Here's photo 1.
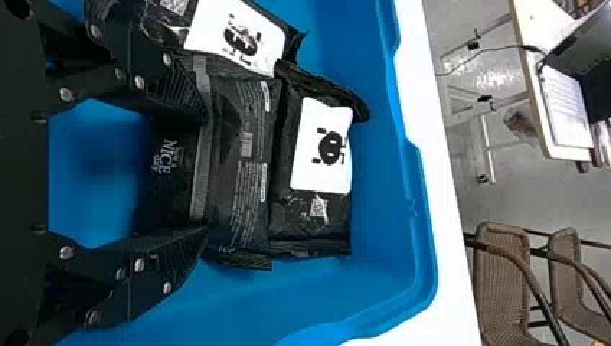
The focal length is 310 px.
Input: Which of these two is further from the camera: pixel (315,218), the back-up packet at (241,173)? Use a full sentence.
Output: Depth comparison of pixel (315,218) and the back-up packet at (241,173): the farther is pixel (315,218).
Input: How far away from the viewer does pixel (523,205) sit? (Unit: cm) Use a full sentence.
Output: Seen from the camera, pixel (523,205) lies at a depth of 236.6 cm.
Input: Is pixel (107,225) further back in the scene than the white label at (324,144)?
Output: No
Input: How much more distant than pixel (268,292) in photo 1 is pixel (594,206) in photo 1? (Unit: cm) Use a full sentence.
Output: The additional distance from the camera to pixel (594,206) in photo 1, beyond pixel (268,292) in photo 1, is 326.9 cm.
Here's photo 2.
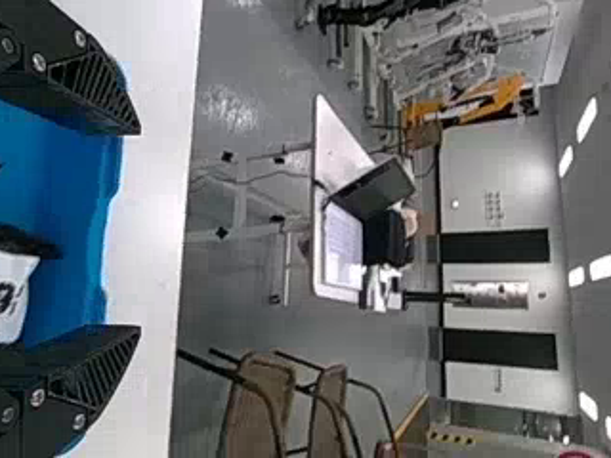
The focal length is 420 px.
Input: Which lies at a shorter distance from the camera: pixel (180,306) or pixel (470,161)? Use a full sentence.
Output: Between pixel (470,161) and pixel (180,306), the nearer to the camera turns out to be pixel (180,306).
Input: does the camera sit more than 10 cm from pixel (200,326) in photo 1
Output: Yes
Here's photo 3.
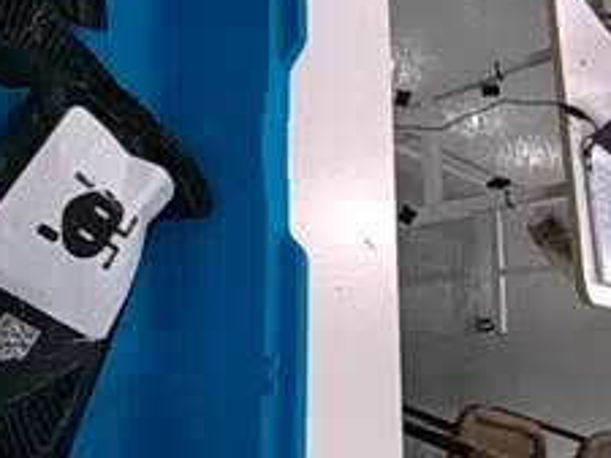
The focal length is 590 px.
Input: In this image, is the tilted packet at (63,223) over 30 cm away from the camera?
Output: No
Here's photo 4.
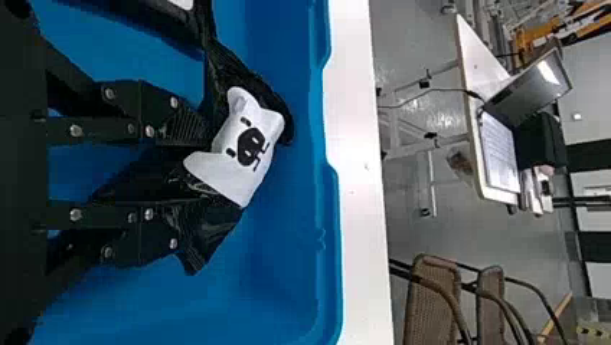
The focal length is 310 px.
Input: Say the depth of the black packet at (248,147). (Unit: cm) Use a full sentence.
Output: The range from the camera to the black packet at (248,147) is 18.9 cm.
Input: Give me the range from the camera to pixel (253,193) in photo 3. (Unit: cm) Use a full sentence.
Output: Judging by eye, pixel (253,193) in photo 3 is 23.3 cm from the camera.
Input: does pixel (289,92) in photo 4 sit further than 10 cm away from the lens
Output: Yes
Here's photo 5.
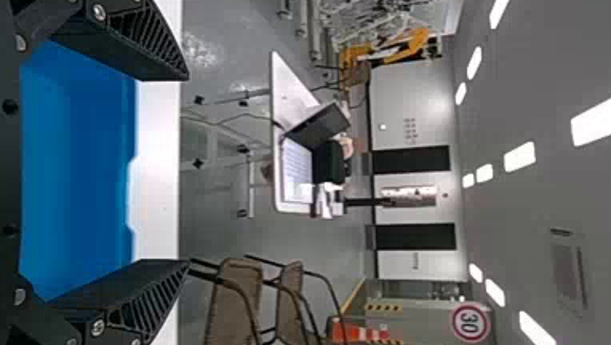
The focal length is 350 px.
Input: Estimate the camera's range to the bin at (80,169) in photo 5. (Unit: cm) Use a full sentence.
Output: From where the picture was taken, the bin at (80,169) in photo 5 is about 40.0 cm away.
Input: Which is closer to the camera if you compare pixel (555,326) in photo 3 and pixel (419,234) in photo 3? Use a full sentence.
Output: In the depth comparison of pixel (555,326) in photo 3 and pixel (419,234) in photo 3, the closer one is pixel (419,234) in photo 3.
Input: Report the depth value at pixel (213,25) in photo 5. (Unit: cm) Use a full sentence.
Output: Pixel (213,25) in photo 5 lies at roughly 224.2 cm from the camera.
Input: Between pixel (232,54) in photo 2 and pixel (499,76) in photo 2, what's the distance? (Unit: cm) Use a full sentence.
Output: The real-world distance between pixel (232,54) in photo 2 and pixel (499,76) in photo 2 is approximately 483.8 cm.
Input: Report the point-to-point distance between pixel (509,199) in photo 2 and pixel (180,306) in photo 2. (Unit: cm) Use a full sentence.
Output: The direct distance between pixel (509,199) in photo 2 and pixel (180,306) in photo 2 works out to 777.0 cm.
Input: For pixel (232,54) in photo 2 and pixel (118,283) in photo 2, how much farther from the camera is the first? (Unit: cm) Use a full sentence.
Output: Pixel (232,54) in photo 2 is farther from the camera than pixel (118,283) in photo 2 by 164.4 cm.
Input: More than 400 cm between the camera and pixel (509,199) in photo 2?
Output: Yes
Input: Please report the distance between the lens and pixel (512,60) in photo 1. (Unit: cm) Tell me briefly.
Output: The depth of pixel (512,60) in photo 1 is 275.3 cm.
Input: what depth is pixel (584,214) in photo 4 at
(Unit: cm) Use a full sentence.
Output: From where the picture was taken, pixel (584,214) in photo 4 is about 683.8 cm away.
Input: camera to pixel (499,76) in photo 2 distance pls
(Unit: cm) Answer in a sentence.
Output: The camera's distance to pixel (499,76) in photo 2 comes out to 571.0 cm.
